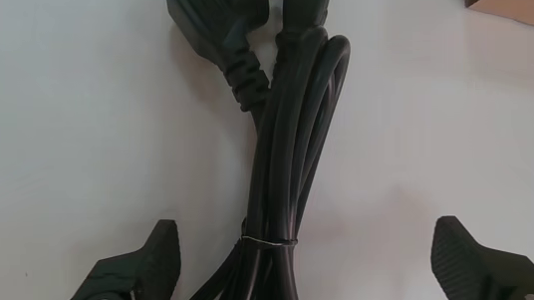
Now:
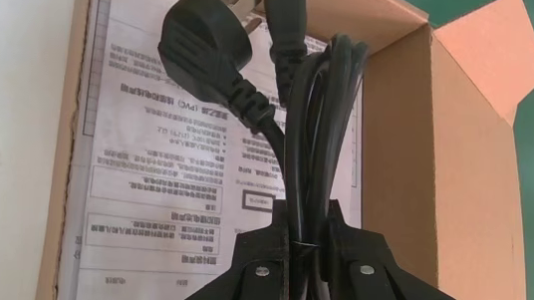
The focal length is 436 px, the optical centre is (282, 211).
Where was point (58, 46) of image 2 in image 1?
out of view
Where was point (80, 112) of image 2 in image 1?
out of view
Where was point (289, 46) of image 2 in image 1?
moved
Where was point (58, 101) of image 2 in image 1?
out of view
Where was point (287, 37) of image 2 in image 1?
moved
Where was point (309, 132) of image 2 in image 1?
moved
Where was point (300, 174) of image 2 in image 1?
moved
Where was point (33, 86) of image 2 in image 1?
out of view
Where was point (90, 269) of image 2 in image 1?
out of view
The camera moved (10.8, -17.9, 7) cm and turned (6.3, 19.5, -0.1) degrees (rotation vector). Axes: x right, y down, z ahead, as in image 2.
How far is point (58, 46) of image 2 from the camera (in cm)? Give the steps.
Same point in image 1: out of view, so can't triangulate
Depth by eye: about 17.2 cm
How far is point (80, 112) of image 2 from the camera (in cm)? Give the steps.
Same point in image 1: out of view, so can't triangulate
Depth by eye: about 17.3 cm
